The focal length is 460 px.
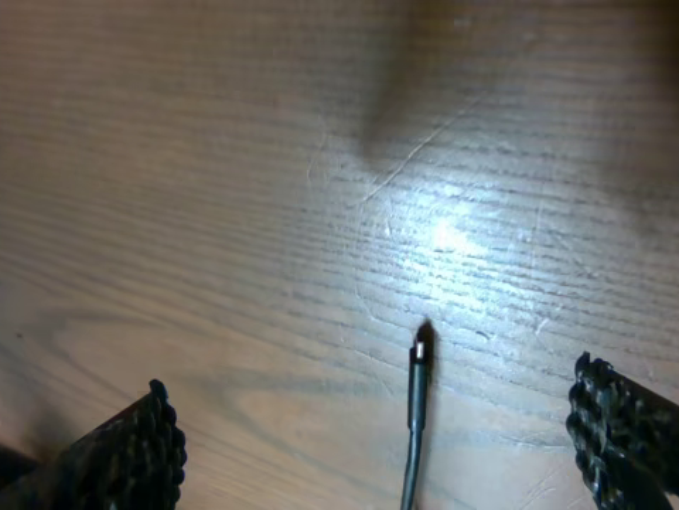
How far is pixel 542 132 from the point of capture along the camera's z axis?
111 mm

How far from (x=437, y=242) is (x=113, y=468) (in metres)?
0.099

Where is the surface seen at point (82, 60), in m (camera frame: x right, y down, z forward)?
(-0.085, -0.064, 0.154)

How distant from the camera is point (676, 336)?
0.123 m

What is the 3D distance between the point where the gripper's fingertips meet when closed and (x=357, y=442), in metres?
0.118

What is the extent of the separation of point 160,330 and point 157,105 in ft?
0.353

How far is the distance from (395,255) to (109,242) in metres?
0.126

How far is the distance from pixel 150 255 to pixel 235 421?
95 millimetres

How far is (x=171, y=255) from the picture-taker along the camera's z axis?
0.186m

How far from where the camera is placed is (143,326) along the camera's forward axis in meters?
0.219

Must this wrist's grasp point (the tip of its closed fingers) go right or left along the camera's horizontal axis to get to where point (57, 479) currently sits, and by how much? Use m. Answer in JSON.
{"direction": "left", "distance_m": 0.043}

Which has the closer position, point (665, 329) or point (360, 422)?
point (665, 329)

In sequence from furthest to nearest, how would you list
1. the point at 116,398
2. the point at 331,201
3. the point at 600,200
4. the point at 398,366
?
the point at 116,398 → the point at 398,366 → the point at 331,201 → the point at 600,200

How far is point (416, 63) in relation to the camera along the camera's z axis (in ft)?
0.375

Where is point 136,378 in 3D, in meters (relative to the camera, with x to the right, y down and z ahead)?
(-0.107, 0.065, 0.247)

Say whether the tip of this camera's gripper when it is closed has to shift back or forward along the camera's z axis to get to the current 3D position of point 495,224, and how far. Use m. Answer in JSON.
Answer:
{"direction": "forward", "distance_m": 0.033}

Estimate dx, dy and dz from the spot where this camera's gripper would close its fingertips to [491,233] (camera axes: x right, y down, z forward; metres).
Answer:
(0.040, -0.041, 0.035)

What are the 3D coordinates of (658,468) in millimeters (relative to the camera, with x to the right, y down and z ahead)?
(48, 32, 66)

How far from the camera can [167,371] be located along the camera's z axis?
230mm

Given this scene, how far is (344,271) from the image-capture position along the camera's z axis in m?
0.157

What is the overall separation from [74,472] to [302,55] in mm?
107

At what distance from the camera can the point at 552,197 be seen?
0.386 feet

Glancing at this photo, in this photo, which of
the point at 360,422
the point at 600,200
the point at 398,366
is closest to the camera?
the point at 600,200

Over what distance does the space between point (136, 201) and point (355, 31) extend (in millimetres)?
109

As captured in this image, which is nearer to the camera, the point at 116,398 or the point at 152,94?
the point at 152,94

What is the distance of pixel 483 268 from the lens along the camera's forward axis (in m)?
0.136
